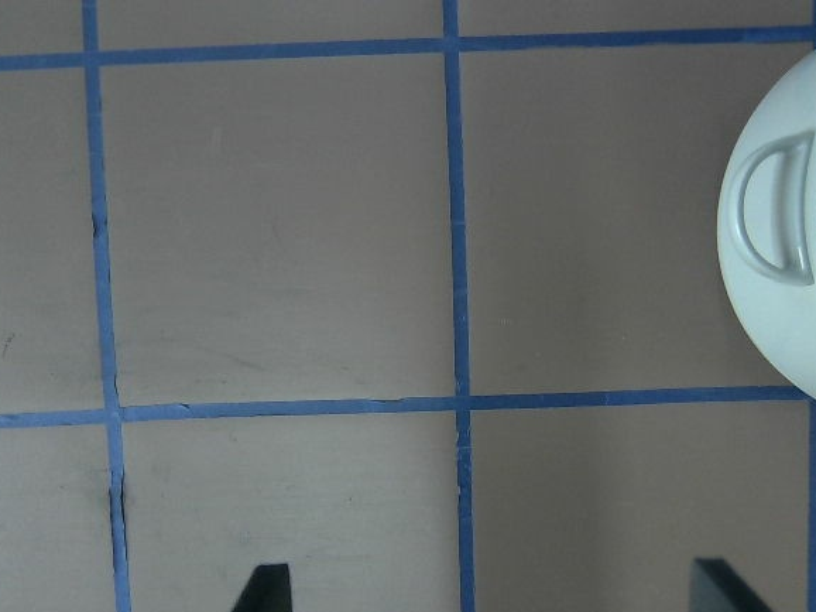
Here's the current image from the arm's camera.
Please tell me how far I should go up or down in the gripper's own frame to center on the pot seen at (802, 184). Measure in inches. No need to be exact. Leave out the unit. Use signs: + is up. 5
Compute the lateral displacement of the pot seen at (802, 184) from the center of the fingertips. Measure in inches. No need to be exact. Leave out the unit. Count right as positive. 6
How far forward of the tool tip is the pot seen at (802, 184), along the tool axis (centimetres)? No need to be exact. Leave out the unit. 17
